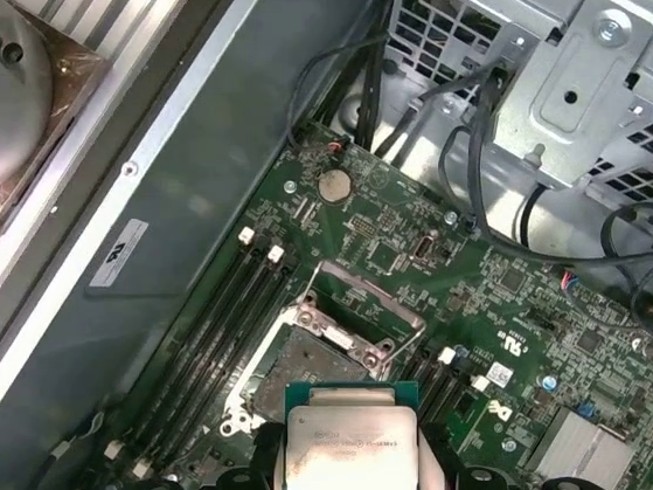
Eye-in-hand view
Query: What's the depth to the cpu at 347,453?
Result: Somewhere near 14.9 cm.
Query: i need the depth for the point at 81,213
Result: Roughly 14.0 cm.
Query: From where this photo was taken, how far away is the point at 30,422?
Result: The depth is 19.6 cm.
